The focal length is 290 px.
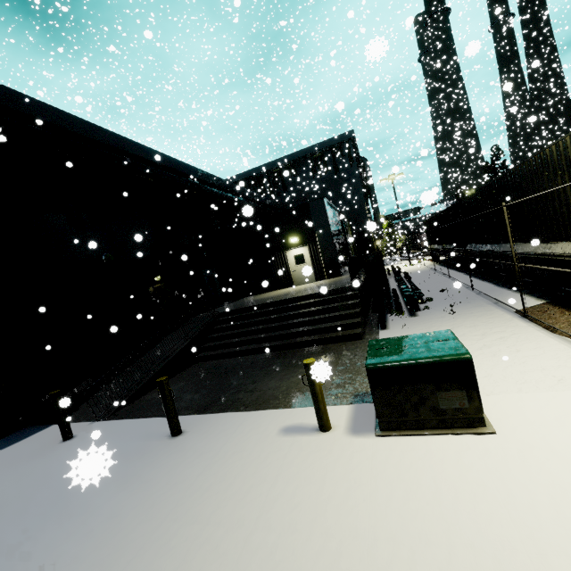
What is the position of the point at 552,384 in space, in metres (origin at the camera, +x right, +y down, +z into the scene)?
(4.30, 1.60, 4.59)

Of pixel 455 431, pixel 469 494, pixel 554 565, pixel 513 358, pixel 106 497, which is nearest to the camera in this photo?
pixel 554 565

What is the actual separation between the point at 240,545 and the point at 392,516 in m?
1.58

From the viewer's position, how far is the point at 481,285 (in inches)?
497

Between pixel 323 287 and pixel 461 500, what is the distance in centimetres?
444

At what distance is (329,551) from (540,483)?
220 centimetres

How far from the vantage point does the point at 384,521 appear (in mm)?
2840

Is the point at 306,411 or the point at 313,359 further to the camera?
the point at 306,411

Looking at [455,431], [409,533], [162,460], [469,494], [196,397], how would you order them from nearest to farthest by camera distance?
[409,533]
[469,494]
[455,431]
[162,460]
[196,397]

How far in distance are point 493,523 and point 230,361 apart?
8.58 m

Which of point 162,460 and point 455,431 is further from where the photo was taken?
point 162,460

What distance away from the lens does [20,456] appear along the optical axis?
254 inches

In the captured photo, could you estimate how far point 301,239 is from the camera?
18.6 m

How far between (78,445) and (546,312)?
11.9 meters

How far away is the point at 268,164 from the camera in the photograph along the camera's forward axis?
34156 mm

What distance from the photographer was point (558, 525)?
2.42 metres

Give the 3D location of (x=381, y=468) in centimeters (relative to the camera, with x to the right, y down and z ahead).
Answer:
(118, 226, 352)

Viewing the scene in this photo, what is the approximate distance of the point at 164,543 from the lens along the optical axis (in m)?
3.21

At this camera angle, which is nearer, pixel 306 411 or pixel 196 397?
pixel 306 411

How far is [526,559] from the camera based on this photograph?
7.38 feet

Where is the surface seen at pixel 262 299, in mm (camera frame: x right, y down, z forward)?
(-1203, 731, 15102)

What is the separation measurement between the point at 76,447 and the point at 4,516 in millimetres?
1802

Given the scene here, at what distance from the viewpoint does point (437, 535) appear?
2.58m
